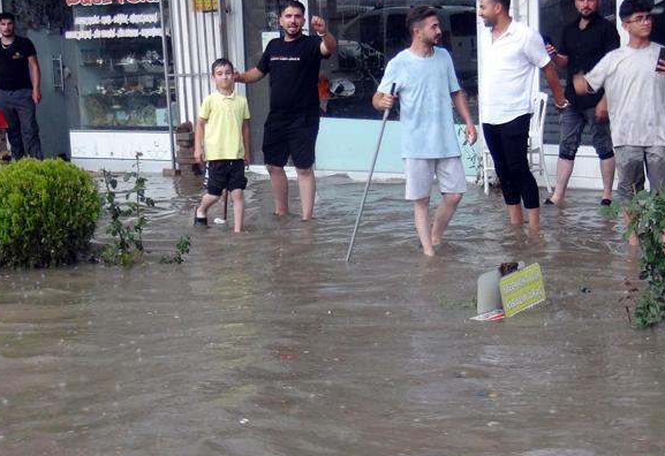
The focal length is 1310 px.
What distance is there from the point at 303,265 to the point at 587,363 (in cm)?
320

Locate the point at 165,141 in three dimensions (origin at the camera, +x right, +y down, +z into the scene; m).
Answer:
(-1.96, -1.02, 15.42)

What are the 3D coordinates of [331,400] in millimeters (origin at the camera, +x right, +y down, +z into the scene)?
(-5, 803, 6124)

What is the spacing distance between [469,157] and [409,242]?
10.2ft

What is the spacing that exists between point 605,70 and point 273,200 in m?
4.34

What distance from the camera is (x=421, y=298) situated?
8.08 metres

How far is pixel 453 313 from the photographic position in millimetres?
7631

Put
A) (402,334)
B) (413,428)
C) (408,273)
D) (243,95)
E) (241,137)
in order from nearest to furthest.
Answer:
1. (413,428)
2. (402,334)
3. (408,273)
4. (241,137)
5. (243,95)

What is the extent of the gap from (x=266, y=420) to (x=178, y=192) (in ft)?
26.3

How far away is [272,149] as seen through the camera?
11169 millimetres

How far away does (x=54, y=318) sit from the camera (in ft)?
26.1

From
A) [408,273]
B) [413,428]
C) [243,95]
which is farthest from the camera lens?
[243,95]

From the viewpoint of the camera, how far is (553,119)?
41.2 feet

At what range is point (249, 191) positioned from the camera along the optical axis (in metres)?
13.4

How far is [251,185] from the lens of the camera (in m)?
13.8

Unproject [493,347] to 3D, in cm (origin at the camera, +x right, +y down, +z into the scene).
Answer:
(85, 62, 688)

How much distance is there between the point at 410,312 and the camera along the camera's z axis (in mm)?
7737

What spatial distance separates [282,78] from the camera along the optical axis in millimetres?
11023

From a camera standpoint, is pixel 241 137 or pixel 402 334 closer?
pixel 402 334

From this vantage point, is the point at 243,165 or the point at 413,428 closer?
the point at 413,428

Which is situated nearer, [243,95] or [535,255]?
[535,255]

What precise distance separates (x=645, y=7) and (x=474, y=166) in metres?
4.22

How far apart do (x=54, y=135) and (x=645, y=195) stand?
37.4 ft
